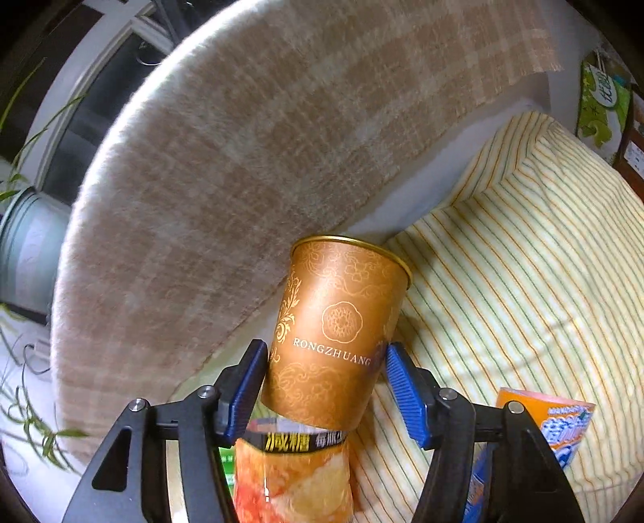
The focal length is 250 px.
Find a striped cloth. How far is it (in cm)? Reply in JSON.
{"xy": [526, 293], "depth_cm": 10.0}
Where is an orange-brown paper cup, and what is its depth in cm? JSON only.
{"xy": [345, 291], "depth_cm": 11.1}
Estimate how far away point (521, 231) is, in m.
0.109
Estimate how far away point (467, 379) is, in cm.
10.8
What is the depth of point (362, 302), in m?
0.109
